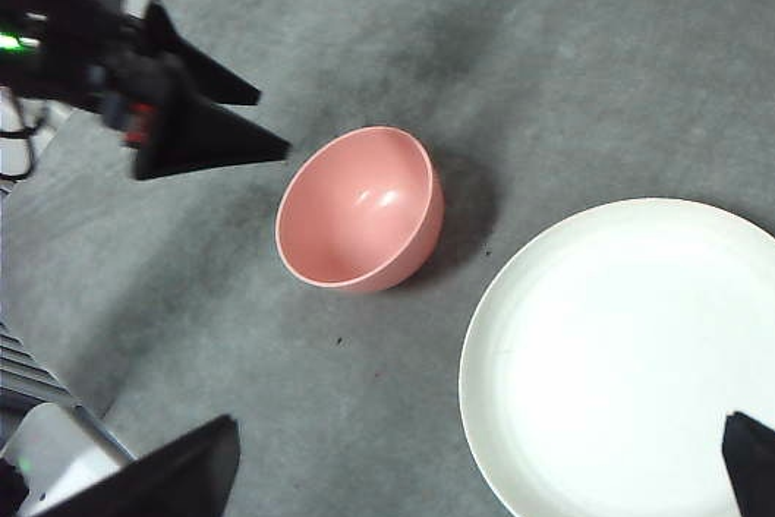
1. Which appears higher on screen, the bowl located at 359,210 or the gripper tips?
In the photo, the bowl located at 359,210 appears higher than the gripper tips.
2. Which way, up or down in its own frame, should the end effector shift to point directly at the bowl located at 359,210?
Shift down.
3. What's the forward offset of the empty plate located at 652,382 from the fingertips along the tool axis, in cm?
It's 21.5 centimetres.
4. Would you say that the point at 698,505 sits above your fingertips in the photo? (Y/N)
N.
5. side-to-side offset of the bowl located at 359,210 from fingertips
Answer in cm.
About 8.9 centimetres to the left, I think.
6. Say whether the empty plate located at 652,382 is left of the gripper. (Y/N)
N
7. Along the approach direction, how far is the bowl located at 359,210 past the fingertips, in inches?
Approx. 14.5 inches.
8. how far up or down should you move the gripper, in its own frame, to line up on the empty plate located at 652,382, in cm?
It's 11.5 centimetres down.
